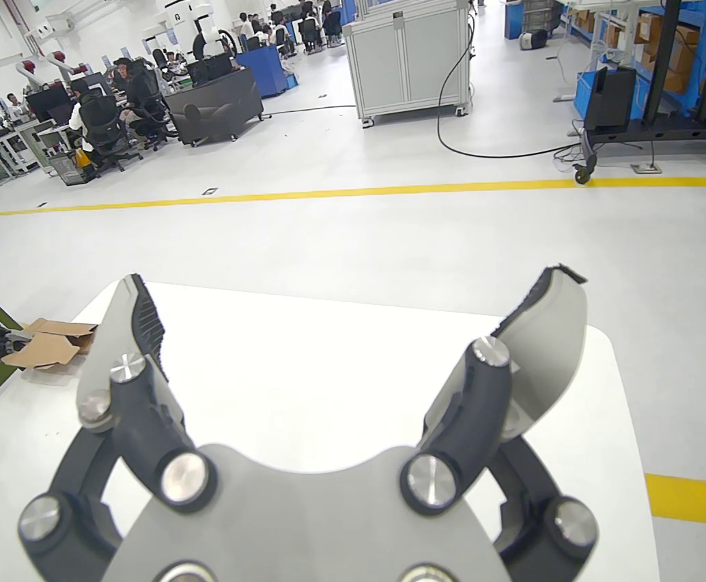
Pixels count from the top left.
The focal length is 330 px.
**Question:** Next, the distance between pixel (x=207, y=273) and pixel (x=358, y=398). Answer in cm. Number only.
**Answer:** 152.1

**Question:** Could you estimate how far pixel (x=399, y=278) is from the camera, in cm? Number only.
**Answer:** 149.1

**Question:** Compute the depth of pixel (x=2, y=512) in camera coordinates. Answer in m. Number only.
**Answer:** 0.421

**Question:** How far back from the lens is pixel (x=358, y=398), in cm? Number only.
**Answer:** 46.8

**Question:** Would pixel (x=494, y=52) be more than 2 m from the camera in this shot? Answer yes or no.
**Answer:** Yes.

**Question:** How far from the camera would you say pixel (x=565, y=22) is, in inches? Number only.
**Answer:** 163.2

